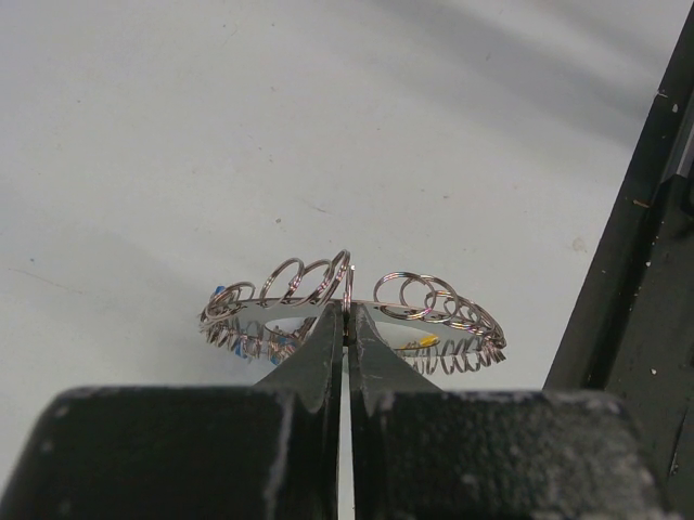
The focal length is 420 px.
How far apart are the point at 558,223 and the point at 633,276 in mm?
76

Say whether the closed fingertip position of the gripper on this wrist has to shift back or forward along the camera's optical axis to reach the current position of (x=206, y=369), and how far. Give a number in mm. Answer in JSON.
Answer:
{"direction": "forward", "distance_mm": 171}

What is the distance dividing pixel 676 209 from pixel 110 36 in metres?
0.555

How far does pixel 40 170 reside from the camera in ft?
1.198

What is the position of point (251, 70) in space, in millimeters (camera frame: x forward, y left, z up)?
(405, 96, 185)

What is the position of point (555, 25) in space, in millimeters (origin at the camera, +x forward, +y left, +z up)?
(438, -214, 249)

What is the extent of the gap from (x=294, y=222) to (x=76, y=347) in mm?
194

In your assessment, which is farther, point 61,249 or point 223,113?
point 223,113

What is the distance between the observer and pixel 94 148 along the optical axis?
0.374 meters

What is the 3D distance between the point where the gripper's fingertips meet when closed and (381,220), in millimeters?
222

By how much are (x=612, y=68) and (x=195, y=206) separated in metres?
0.429

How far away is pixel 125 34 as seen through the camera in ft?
1.350

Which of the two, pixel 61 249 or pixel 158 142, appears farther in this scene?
pixel 158 142

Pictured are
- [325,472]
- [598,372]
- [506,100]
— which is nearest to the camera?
[325,472]

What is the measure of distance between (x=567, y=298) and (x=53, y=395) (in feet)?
1.335

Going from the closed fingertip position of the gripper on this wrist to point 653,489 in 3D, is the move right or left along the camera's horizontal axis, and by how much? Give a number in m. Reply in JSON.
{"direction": "right", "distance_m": 0.024}

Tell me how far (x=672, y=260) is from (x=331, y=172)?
11.95 inches

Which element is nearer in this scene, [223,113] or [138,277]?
[138,277]

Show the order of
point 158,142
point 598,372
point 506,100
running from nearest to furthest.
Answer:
point 598,372, point 158,142, point 506,100

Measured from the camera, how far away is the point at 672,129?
1.366ft

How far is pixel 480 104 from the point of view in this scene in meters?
0.403

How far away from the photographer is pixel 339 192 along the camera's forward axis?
1.214ft

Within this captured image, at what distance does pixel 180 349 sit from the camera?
325 mm

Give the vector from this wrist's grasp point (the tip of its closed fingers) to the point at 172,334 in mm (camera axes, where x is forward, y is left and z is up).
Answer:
(179, 136, -37)

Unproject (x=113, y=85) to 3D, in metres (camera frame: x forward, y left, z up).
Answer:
(0.394, 0.223, 0.168)

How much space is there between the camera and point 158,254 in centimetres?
34.7

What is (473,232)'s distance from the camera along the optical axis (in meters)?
0.363
